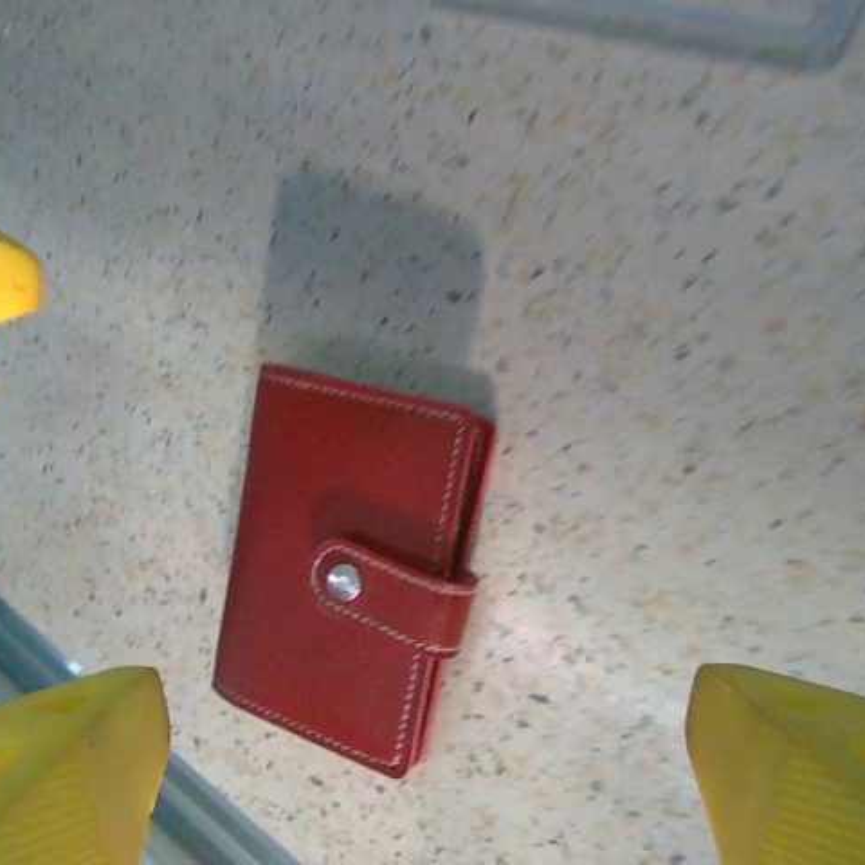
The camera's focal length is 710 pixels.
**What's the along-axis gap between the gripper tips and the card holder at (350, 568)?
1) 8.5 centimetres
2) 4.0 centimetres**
1) 8.5 centimetres

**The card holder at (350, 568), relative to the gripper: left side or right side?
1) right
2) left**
2) left

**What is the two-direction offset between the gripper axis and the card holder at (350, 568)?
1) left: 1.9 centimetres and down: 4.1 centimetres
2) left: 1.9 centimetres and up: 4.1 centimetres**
1) left: 1.9 centimetres and down: 4.1 centimetres

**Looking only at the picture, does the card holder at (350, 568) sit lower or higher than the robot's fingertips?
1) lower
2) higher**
2) higher

